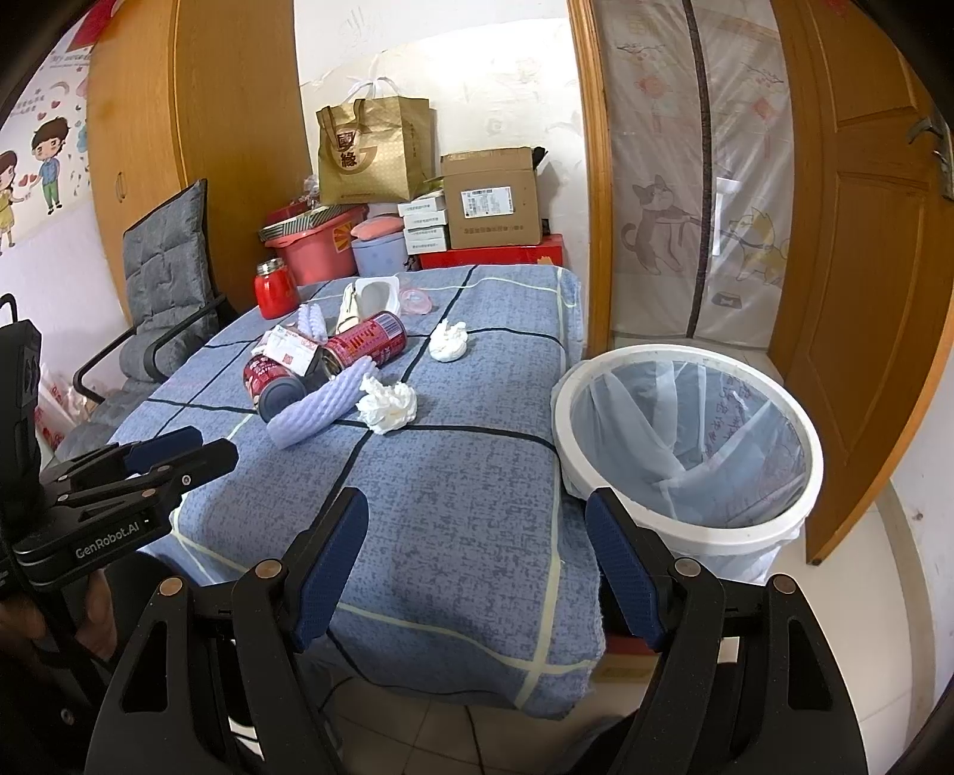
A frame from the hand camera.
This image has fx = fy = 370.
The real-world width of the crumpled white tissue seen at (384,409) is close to 0.048 meters.
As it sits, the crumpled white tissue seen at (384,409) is 0.037 meters tall.
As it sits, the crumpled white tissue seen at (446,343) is 0.030 meters tall.
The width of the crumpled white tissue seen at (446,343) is 0.038 meters.
